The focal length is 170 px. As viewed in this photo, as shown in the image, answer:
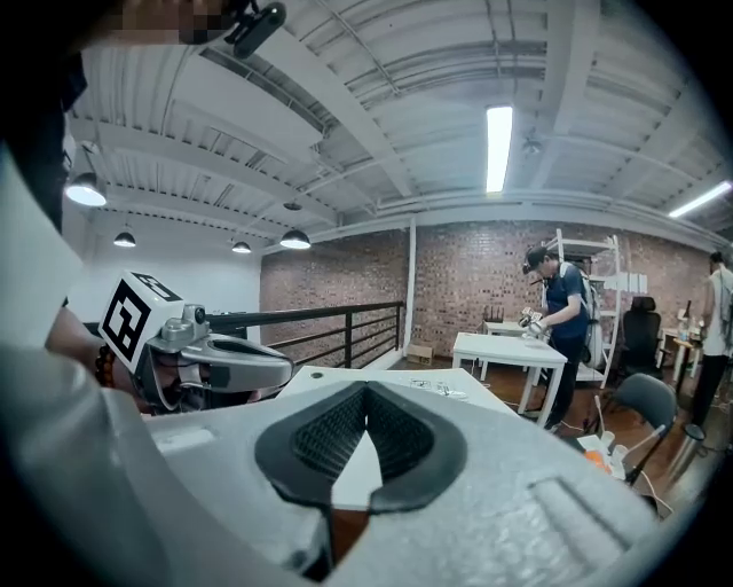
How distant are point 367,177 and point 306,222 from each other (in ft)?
8.541

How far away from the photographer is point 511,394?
5.089 feet

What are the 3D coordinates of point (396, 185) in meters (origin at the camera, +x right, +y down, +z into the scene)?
(0.437, -1.656, 2.339)

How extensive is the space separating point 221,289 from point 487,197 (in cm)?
700.2

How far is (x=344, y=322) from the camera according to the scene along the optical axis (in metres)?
3.889

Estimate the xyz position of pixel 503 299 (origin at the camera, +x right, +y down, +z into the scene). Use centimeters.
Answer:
(213.2, 6.8, 233.2)

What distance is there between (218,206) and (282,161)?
9.193 feet

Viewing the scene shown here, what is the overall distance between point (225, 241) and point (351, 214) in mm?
4114

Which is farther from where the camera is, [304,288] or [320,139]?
[304,288]

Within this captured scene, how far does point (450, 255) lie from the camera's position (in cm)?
276.5

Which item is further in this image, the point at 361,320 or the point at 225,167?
the point at 361,320

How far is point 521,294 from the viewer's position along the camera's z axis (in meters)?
2.179

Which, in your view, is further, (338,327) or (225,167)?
(338,327)

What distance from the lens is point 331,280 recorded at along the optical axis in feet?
13.413

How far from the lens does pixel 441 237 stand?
283.9cm

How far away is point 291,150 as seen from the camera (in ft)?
4.989

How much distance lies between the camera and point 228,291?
4.799 m
